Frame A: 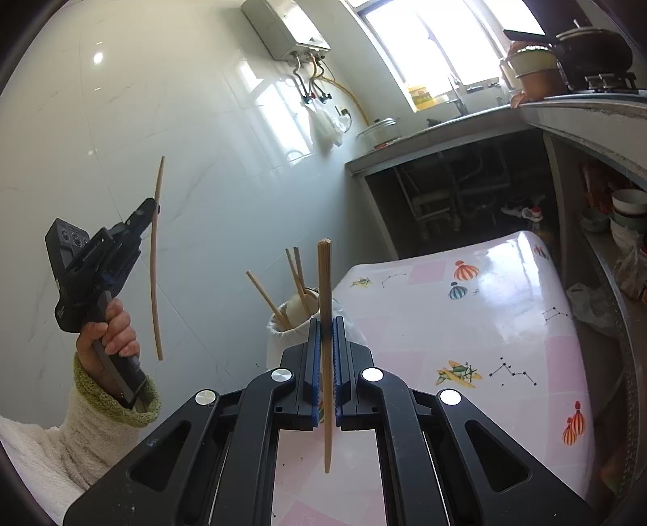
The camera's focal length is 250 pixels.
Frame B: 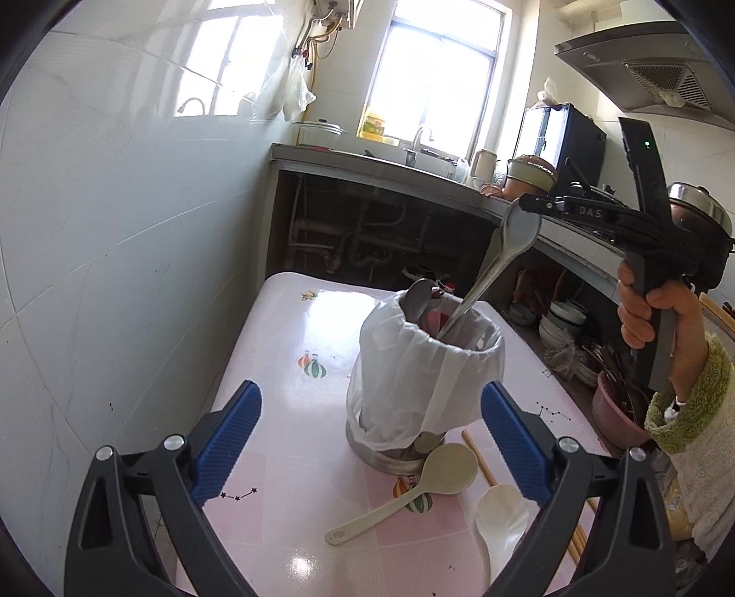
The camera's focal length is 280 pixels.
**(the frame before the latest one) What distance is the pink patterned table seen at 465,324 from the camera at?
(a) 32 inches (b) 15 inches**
b

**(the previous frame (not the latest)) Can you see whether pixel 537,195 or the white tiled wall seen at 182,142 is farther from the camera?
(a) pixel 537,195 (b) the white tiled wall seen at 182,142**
a

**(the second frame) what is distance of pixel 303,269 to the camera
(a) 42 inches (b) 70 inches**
b

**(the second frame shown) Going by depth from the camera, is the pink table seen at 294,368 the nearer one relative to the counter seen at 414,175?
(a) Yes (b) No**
a

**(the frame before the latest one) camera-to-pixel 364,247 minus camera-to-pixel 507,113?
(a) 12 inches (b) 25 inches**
b

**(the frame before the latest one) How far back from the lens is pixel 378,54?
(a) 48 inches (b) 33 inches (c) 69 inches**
a

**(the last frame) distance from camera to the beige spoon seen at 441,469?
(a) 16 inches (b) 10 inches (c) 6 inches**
b

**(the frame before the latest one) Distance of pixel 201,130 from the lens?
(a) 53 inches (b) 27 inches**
b

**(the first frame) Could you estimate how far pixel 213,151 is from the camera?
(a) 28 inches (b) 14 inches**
a

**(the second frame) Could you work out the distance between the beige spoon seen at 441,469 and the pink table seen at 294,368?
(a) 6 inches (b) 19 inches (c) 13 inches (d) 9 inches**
d

